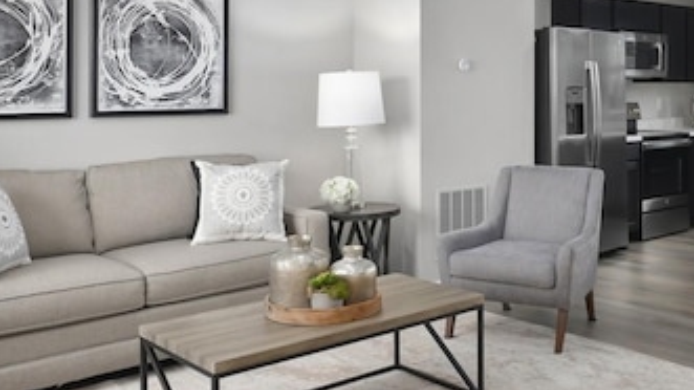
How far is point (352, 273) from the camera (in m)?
3.320
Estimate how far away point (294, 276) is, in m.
3.238
